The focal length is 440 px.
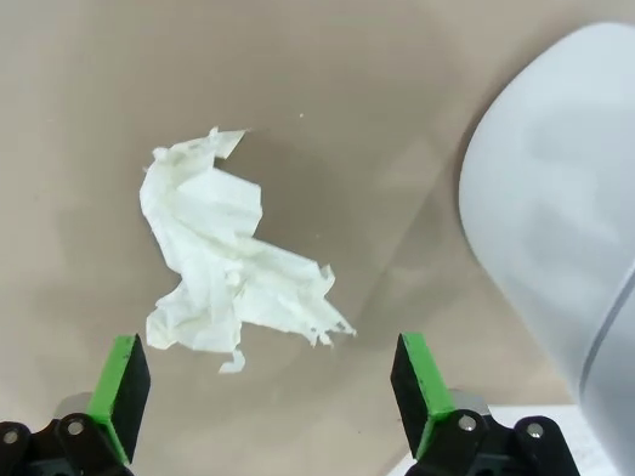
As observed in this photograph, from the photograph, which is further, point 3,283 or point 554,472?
point 3,283

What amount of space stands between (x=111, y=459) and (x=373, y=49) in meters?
0.14

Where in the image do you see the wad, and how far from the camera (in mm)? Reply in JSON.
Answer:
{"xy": [231, 260], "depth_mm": 160}

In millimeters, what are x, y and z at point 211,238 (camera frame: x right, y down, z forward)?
(-38, 0, 155)

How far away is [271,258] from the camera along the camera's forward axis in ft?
0.54

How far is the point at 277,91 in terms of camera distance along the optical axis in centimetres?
13.9

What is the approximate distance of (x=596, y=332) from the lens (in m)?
0.10

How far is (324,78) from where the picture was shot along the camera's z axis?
139 mm

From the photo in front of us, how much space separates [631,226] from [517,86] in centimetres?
7.5

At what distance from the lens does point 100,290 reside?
16.7cm

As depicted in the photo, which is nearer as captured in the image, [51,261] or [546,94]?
[546,94]

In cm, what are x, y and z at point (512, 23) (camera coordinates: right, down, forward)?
(7.1, -7.8, 13.7)

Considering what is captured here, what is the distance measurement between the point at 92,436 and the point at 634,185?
14.2 centimetres

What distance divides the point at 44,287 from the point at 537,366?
0.904 ft

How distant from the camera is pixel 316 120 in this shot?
0.481 ft

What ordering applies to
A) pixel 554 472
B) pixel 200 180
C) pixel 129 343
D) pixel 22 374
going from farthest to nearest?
pixel 22 374 → pixel 200 180 → pixel 129 343 → pixel 554 472

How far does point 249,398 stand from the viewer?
216 mm

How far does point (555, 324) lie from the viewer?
0.384 feet
